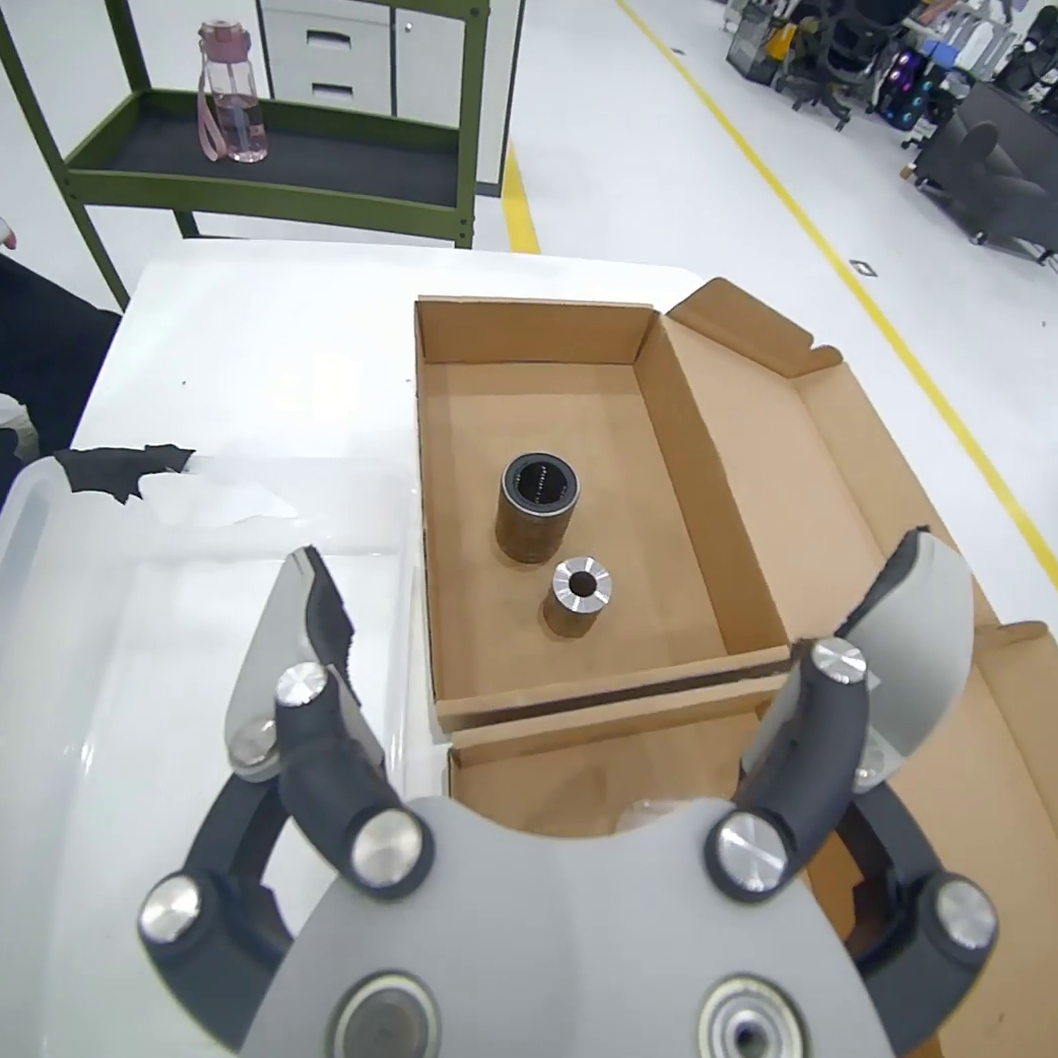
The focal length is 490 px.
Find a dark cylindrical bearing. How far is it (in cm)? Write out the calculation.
Position in the image: (538, 485)
Opposite edges: (513, 558), (553, 455)
Apparent size = sqrt((553 - 513)^2 + (558 - 455)^2) = 110 px
Physical size: about 7.9 cm
Depth = focal length * physical size / apparent size = 490 * 7.9 / 110 = 35.2 cm
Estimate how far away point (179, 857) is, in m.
0.235
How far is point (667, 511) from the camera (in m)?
0.404
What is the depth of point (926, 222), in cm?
253.3
